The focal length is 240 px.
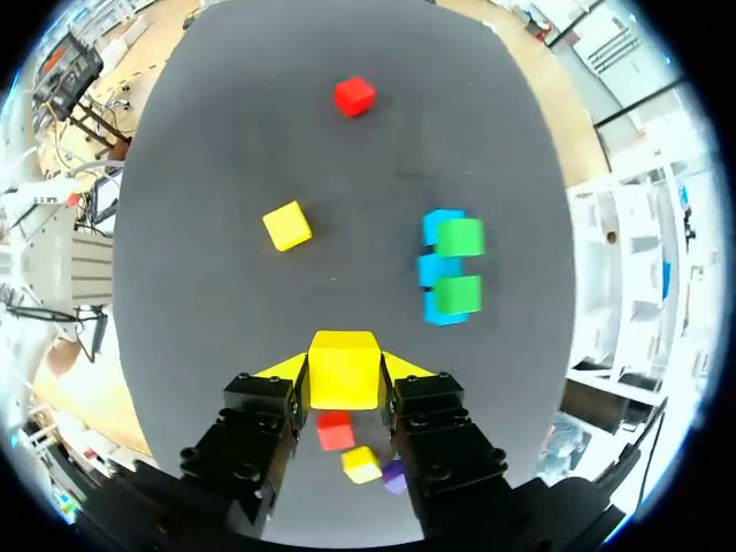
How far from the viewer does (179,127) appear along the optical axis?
0.201m

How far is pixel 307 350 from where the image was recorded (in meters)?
0.217

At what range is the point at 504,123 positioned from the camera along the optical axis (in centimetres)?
26.0

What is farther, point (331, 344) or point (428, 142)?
point (428, 142)

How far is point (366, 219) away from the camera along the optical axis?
0.747 feet

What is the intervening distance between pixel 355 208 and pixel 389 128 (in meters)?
0.105

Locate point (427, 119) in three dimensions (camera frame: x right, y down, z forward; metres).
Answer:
(0.088, -0.179, 0.242)

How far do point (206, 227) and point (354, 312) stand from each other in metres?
0.168

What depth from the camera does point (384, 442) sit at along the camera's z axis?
0.224 metres

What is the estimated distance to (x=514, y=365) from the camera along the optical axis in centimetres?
24.9

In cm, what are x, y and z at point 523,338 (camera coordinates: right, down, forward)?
(22.3, 9.2, 25.2)

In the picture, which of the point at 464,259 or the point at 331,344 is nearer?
the point at 331,344

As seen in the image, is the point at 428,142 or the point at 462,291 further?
the point at 428,142

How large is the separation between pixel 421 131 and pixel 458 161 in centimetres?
5.5

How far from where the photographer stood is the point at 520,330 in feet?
0.824

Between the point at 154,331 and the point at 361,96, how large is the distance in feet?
1.095

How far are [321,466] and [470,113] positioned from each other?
486 mm

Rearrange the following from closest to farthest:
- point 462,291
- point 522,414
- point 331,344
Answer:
point 331,344
point 462,291
point 522,414

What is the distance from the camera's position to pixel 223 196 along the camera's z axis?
209mm

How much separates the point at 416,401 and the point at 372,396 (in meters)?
0.033

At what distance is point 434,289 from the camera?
0.682 feet

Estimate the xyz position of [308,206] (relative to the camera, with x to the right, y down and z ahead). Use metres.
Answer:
(-0.042, -0.058, 0.221)

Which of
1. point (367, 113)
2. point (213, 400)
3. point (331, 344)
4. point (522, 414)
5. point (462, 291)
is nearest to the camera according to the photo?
point (331, 344)
